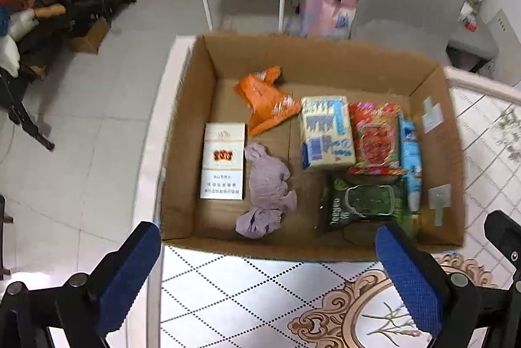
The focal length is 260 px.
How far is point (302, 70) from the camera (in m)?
0.373
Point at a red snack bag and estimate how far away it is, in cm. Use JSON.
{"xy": [376, 139], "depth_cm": 34.5}
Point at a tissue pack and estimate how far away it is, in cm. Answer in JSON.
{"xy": [327, 133], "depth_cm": 33.4}
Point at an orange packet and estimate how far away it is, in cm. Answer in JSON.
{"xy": [267, 98], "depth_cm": 34.2}
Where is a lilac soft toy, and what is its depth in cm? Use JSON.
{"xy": [267, 189], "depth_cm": 31.1}
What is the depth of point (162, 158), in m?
0.382
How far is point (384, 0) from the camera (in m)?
0.731
